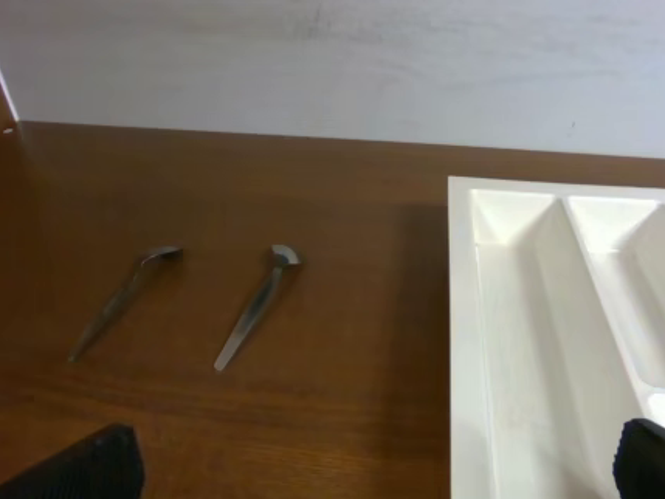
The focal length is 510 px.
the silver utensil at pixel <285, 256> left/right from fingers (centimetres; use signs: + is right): -8.1
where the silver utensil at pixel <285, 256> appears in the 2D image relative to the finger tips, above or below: above
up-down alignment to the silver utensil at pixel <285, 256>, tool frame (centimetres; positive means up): -10.0
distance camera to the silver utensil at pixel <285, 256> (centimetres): 41.6
